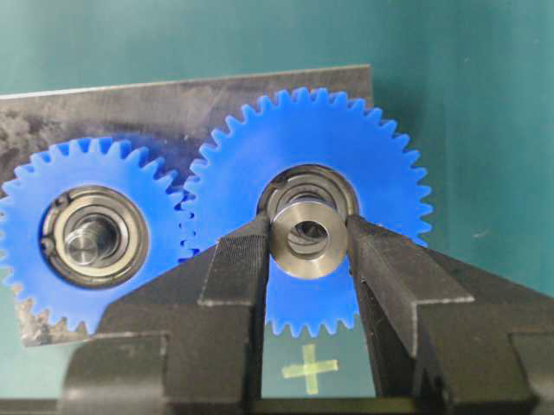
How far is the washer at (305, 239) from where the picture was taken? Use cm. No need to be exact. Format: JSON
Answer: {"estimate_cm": 17}
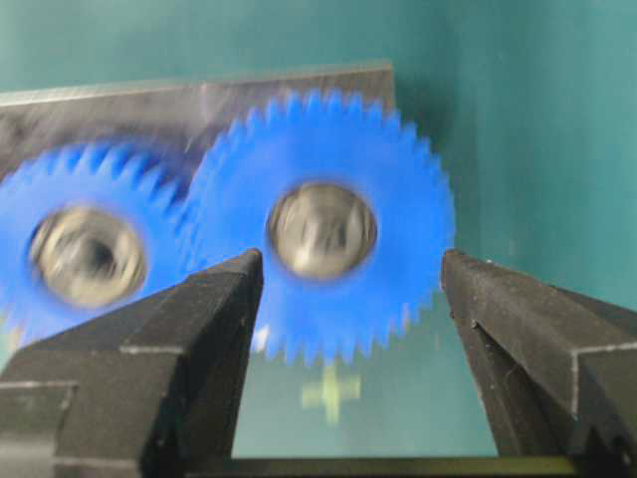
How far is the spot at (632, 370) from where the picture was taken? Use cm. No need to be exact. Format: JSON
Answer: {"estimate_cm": 8}
